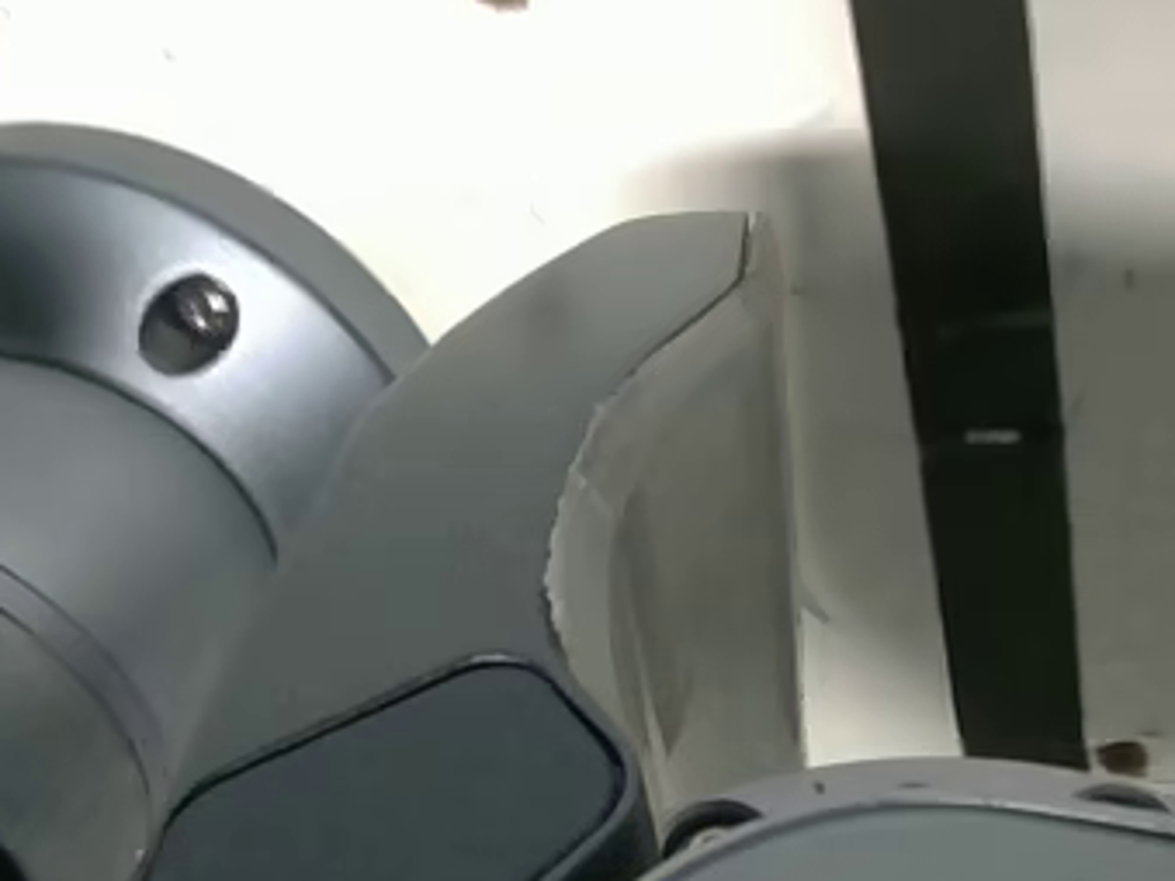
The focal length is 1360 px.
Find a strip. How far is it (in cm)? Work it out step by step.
Location: (968, 282)
Opposite edges: (894, 297), (1050, 283)
Apparent span = sqrt((1050 - 894)**2 + (297 - 283)**2) = 157 px
Real span ~ 2.0 cm
Distance from the camera = focal length * real span / apparent span = 1360 * 2.0 / 157 = 17.3 cm
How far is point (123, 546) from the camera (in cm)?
16.1
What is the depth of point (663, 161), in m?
0.169
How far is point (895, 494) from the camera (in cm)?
19.2
